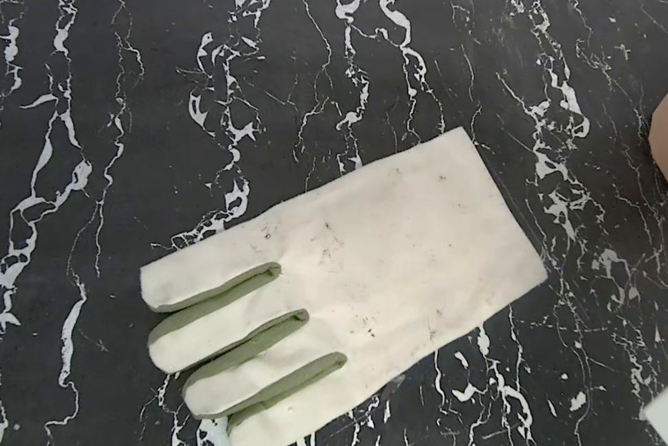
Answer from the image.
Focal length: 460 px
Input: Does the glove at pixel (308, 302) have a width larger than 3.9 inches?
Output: yes
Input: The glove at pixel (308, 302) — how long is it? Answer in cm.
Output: 23.9 centimetres
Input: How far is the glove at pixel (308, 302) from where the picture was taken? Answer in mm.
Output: 304 millimetres
